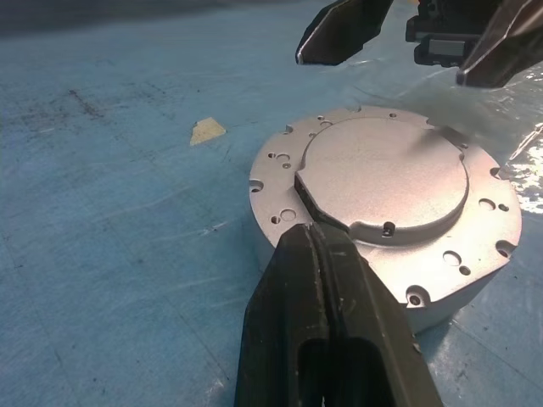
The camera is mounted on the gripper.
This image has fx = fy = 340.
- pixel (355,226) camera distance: 104 millimeters
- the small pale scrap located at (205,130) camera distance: 223 millimeters
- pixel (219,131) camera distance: 222 millimeters
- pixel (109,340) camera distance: 110 millimeters
